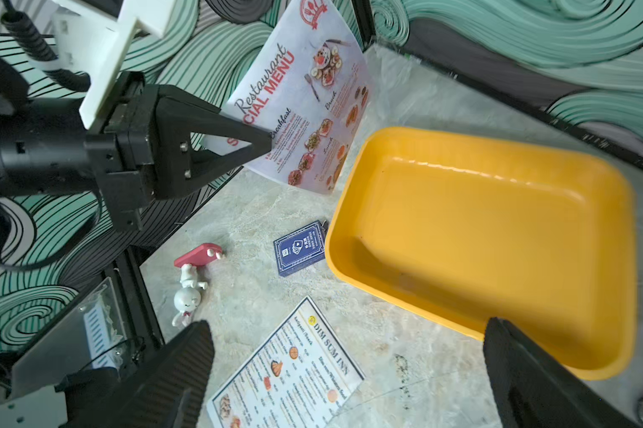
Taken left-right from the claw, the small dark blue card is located 0.08 metres left.
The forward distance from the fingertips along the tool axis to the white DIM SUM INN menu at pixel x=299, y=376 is 0.18 metres.
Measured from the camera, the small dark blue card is 0.48 metres away.
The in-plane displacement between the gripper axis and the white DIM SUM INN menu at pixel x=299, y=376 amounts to 0.06 metres left and 0.33 metres down.
